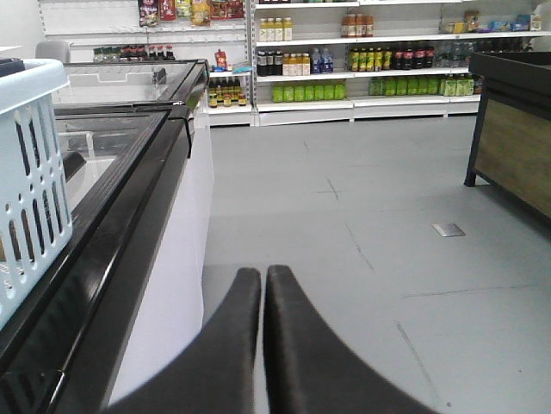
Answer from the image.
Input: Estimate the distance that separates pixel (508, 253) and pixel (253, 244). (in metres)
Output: Best guess: 1.14 m.
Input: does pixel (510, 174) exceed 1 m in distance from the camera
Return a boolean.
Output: True
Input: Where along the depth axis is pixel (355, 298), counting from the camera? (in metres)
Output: Roughly 1.63 m.
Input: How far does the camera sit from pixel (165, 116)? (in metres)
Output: Roughly 0.87 m.
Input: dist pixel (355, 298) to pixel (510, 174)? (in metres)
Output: Around 1.17 m, point to point.
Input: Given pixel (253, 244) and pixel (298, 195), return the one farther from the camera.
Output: I think pixel (298, 195).
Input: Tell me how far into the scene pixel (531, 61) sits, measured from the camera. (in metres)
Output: It's roughly 2.32 m from the lens.
